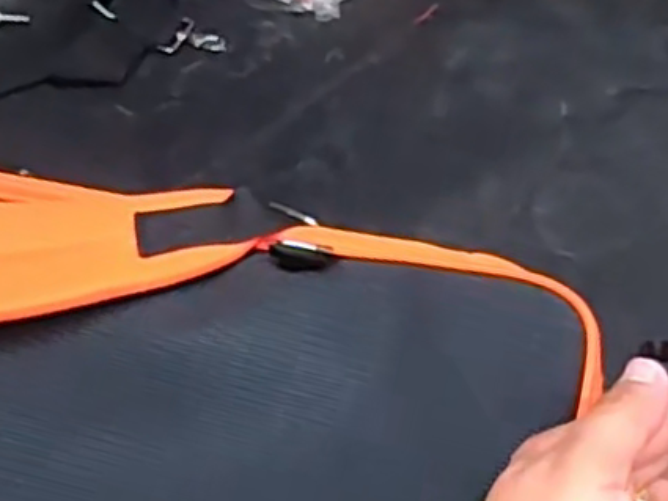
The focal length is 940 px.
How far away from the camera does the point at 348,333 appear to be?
15.33 inches

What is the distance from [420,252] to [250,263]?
0.07 metres

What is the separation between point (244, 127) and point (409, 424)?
0.49 metres

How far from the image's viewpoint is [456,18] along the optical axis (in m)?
0.88

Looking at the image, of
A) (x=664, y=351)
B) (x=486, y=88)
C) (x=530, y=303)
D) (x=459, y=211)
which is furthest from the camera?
(x=486, y=88)

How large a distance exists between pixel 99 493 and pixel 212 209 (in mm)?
127

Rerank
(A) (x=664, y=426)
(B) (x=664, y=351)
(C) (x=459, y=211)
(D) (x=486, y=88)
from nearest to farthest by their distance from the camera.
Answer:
(A) (x=664, y=426) → (B) (x=664, y=351) → (C) (x=459, y=211) → (D) (x=486, y=88)

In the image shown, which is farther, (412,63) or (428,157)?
(412,63)

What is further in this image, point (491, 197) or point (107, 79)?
point (107, 79)

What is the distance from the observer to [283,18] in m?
0.91

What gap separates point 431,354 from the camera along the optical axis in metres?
0.38

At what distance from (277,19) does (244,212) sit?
52.9cm

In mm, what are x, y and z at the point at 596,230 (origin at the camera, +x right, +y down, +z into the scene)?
(195, -16, 693)

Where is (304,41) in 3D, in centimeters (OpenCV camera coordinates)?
(-2.9, -20.1, 88.9)

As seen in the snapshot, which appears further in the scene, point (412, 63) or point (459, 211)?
point (412, 63)

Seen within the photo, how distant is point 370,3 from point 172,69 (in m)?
0.20

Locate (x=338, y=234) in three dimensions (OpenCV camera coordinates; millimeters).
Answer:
(2, -7, 419)

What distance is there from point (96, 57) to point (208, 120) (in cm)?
13.3

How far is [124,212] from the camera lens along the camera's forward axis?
1.386ft

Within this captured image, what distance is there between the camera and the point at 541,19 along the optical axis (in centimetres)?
86.3

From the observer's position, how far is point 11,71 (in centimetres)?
86.7

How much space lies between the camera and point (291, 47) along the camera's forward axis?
2.894ft

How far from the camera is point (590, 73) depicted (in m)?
0.81
